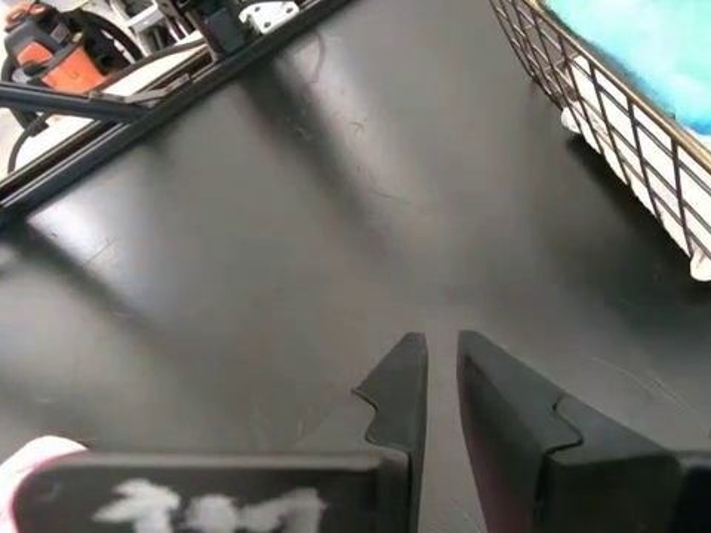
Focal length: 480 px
<question>How far off is the spot at (11,401) from whoever took this picture?</question>
<answer>0.416m</answer>
<question>does the camera sit more than 0.2m from the spot at (542,119)
Answer yes or no.</question>
<answer>yes</answer>
<question>How far does the spot at (11,173) sit from the spot at (11,401)?</question>
<answer>0.327m</answer>
<question>What's the range from the camera to the spot at (169,219)?</question>
<answer>0.466m</answer>
<question>The spot at (114,70) is it farther from camera than the spot at (11,173)? Answer yes or no.</question>
<answer>yes</answer>
